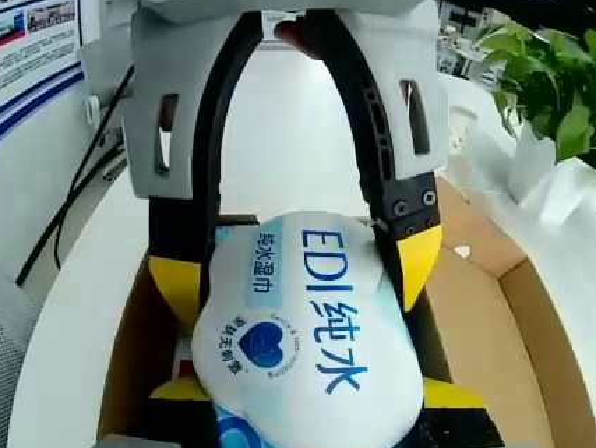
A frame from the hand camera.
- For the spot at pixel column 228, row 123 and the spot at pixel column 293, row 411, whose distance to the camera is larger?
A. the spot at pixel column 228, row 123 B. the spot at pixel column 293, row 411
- A
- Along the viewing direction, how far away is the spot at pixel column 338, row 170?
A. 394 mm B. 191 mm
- A
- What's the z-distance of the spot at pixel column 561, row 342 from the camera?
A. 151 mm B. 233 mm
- A
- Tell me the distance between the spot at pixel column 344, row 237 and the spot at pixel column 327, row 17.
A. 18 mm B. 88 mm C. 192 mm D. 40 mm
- B
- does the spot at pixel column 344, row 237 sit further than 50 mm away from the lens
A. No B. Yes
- B
